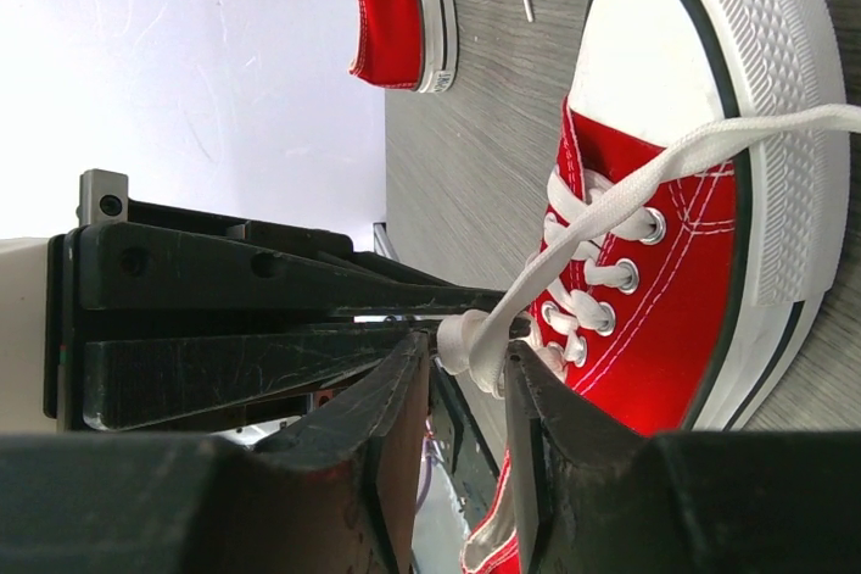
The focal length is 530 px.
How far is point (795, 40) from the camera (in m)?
0.11
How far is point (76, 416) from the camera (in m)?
0.13
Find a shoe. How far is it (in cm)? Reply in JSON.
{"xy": [406, 59], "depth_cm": 35.8}
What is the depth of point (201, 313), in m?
0.15
